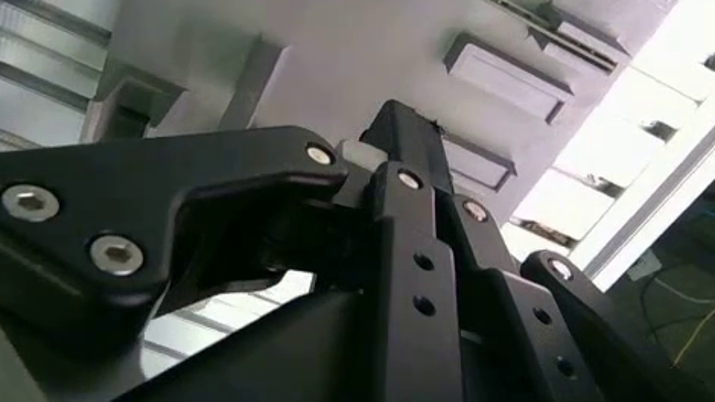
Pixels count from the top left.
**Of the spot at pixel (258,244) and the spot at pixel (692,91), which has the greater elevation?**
the spot at pixel (258,244)

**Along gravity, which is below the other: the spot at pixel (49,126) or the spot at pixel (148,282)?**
the spot at pixel (49,126)

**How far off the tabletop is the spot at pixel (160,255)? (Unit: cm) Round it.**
about 21 centimetres

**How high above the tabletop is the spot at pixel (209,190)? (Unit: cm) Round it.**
about 19 centimetres

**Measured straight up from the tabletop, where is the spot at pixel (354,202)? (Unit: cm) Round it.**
about 17 centimetres

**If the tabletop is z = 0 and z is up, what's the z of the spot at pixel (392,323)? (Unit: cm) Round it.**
about 21 centimetres

